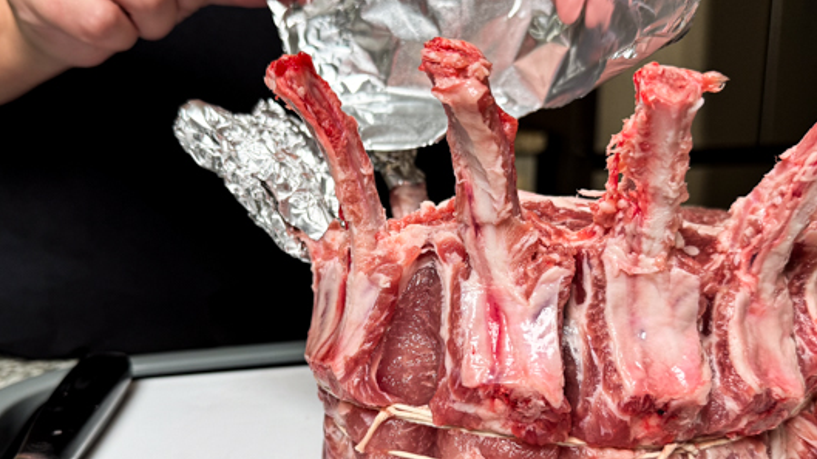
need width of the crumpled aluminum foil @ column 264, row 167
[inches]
2.0 inches

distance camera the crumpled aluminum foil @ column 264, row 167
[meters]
0.474 meters

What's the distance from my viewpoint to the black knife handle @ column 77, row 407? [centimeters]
48.5 centimeters

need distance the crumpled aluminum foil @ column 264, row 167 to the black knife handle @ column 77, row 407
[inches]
6.1 inches

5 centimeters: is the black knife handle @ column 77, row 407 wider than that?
No

